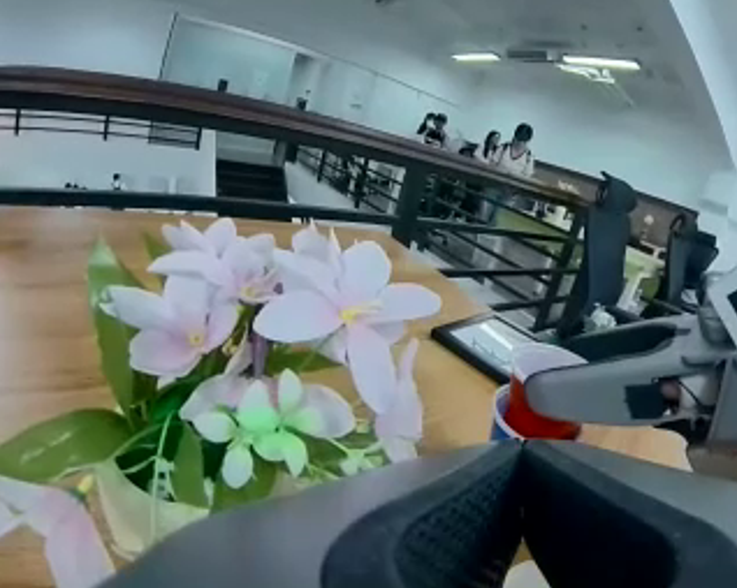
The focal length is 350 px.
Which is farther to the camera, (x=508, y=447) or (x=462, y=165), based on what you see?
(x=462, y=165)

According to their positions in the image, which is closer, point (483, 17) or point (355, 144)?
point (355, 144)

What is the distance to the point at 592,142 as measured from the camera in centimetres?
426.0

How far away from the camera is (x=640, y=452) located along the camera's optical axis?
289mm

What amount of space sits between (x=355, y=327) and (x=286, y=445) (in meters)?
0.048

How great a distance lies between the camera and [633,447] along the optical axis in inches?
11.62

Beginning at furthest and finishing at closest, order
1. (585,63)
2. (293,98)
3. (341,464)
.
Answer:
(293,98)
(585,63)
(341,464)

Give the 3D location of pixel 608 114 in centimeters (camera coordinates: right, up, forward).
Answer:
(338.9, 279.3, 401.0)

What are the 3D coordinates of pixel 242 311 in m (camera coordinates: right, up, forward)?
(-0.047, -0.007, 0.140)

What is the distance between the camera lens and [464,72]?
5512mm

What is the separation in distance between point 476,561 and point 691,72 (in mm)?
3008

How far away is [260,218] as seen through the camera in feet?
2.915

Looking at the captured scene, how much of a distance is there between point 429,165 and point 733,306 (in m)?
1.001

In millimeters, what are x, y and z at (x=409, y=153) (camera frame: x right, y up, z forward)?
(97, 393, 958)

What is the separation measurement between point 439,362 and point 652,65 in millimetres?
5412

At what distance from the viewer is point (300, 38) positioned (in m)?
4.880

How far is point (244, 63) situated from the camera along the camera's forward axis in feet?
16.328

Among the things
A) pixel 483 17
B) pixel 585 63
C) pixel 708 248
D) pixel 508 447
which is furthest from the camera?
pixel 483 17

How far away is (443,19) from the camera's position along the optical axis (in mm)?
4873

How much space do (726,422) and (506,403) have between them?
158 millimetres

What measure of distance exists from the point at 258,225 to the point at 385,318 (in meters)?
0.668

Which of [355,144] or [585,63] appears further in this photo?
[585,63]

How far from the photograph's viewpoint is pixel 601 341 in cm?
22.7
